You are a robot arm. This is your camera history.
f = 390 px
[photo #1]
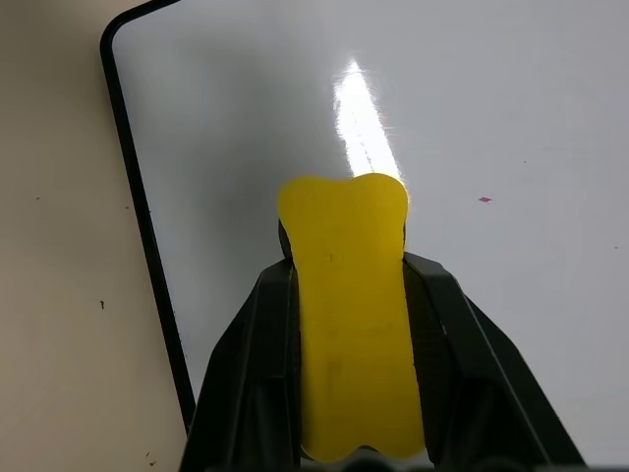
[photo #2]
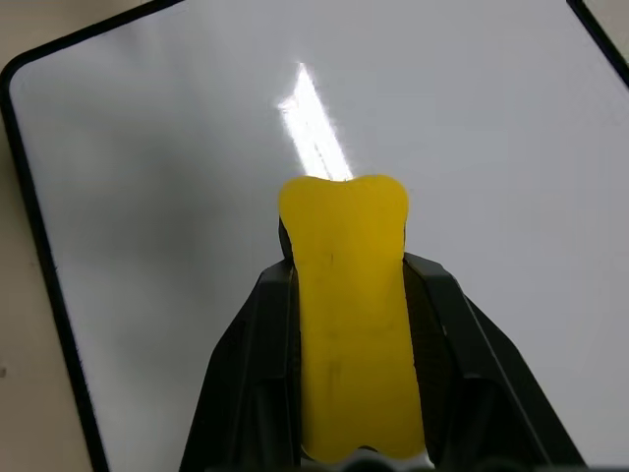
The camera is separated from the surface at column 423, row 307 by 7.6 cm.
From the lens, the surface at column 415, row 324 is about 7.9 cm away.
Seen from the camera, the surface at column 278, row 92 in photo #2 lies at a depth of 15.7 cm.
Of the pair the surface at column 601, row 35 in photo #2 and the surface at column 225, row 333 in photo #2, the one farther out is the surface at column 601, row 35 in photo #2.
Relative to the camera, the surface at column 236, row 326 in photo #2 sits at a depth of 7.0 cm.
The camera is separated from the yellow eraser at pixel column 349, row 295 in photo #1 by 8.2 cm.
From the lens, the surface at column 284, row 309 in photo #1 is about 7.2 cm away.
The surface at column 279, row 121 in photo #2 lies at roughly 15.4 cm from the camera.
